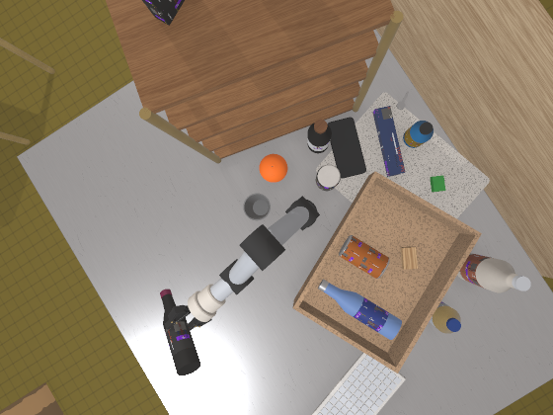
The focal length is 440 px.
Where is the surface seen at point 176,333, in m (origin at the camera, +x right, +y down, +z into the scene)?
(-0.252, 0.317, 1.112)

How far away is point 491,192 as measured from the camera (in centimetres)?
177.8

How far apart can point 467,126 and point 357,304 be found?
2.919ft

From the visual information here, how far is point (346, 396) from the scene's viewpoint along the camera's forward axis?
1192 mm

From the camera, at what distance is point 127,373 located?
2.161 m

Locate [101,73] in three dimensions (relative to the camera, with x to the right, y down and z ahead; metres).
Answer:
(-0.882, -0.674, 2.204)

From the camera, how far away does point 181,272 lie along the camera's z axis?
1.245 m

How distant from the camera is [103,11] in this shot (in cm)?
221.0

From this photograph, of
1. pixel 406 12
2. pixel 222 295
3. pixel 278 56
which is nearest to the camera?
pixel 278 56

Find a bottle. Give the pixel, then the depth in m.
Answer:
(319, 136), 1.047 m

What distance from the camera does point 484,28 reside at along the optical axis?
1188 millimetres

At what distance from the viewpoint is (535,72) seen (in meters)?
1.104

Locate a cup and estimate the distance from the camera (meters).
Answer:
[257, 207], 1.230 meters

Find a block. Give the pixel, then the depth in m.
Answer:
(409, 258), 1.172 m

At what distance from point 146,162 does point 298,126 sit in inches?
17.57

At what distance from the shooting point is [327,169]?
1091 millimetres

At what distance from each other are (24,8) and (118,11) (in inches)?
78.76

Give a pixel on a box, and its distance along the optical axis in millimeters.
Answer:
[388, 141], 1174 millimeters

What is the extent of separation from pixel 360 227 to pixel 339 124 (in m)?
0.293

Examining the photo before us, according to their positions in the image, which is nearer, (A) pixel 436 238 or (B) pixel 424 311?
(B) pixel 424 311

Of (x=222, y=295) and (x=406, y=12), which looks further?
(x=406, y=12)
